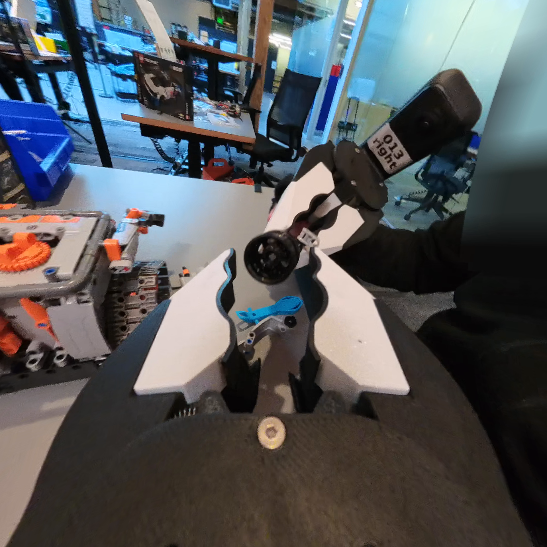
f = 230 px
Measured in 3D, the distance from the point at 110,392 to the point at 112,123 is 436 cm.
The distance from the camera to the point at 445,462 is 5 cm.
The point at 110,392 has a depth from the camera of 6 cm.
In the real scene, the point at 105,380 and the point at 445,462 are separated by 8 cm, point to point.
The actual distance between the point at 112,98 and the point at 28,388 is close to 557 cm.
The point at 395,43 appears at a camera distance of 268 cm.
